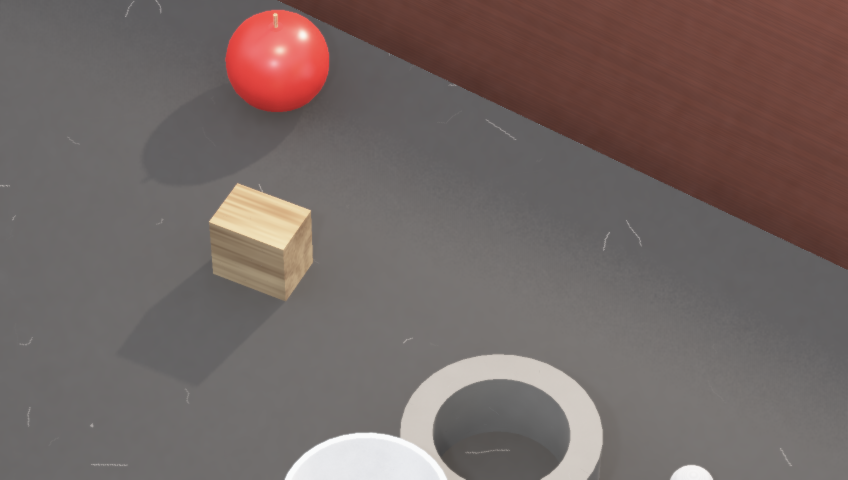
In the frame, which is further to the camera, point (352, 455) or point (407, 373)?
point (407, 373)

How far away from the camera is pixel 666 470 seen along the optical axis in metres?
1.503

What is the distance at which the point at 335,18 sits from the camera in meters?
2.338

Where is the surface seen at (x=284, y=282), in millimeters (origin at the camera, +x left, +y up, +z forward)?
(83, -25, 1572)

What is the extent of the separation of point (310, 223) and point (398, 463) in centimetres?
22.3

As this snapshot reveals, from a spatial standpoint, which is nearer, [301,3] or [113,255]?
[113,255]

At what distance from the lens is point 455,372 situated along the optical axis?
1488 millimetres

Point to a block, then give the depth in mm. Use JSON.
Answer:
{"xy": [261, 242], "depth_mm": 1555}

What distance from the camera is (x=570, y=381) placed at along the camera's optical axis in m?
1.484

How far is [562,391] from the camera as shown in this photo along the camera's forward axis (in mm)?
1479

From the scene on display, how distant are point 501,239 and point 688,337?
5.25 inches

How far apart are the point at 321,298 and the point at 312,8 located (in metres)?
0.799

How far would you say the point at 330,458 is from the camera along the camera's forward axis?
55.12 inches

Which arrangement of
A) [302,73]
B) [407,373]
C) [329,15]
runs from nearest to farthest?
[407,373] → [302,73] → [329,15]

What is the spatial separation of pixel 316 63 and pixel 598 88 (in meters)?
0.576

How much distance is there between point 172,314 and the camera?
157.8 centimetres

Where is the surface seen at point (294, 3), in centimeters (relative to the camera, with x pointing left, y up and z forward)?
(11.5, 21.0, 235.8)

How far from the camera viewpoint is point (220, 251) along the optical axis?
158.0 cm
